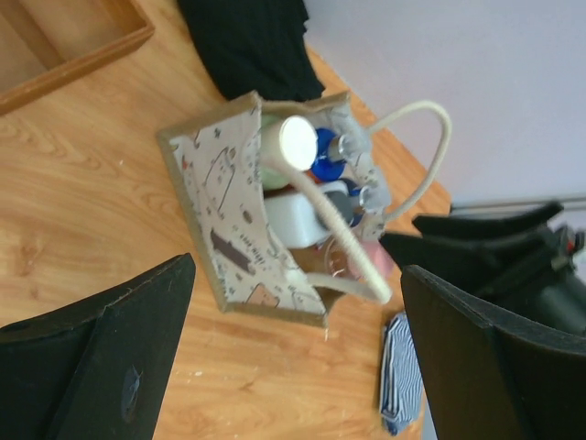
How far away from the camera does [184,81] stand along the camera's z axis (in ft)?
1.332

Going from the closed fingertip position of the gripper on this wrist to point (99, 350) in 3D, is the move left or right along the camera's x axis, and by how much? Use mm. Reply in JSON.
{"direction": "left", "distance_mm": 45}

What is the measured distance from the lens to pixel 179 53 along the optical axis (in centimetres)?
40.4

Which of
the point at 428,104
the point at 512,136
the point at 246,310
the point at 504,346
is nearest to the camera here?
the point at 504,346

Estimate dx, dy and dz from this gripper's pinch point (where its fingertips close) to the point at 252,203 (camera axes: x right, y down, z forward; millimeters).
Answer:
(-37, -34, 140)

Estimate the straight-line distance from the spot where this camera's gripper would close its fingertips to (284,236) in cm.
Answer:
16.1

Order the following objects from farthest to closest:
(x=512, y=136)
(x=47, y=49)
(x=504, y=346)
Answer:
(x=512, y=136) → (x=47, y=49) → (x=504, y=346)

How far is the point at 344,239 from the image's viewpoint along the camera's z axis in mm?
236

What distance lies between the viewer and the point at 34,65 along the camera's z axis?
301mm

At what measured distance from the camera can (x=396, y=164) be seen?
2.389ft

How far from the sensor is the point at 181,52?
0.405 m

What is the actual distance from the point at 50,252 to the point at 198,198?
0.137 metres

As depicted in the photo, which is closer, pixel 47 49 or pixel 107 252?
pixel 47 49

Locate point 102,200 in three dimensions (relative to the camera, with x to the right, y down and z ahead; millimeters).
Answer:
(-188, -22, 339)

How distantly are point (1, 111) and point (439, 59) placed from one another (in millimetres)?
530

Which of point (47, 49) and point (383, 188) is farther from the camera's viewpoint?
point (383, 188)

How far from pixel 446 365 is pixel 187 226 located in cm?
34.4

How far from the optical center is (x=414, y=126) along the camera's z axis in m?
0.690

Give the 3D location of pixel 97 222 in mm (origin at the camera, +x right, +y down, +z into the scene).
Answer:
(-190, -1, 335)

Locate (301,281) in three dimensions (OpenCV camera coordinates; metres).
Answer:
(0.003, 0.050, 0.309)

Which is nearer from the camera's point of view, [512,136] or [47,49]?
[47,49]

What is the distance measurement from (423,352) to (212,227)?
27.6 centimetres

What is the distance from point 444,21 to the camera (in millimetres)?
467

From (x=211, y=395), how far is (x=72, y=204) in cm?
25.5

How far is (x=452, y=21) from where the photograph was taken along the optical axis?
0.463 metres

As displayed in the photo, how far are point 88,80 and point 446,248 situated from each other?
0.352 meters

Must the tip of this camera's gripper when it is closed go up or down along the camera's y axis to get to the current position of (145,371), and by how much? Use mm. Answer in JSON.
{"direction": "down", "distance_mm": 26}
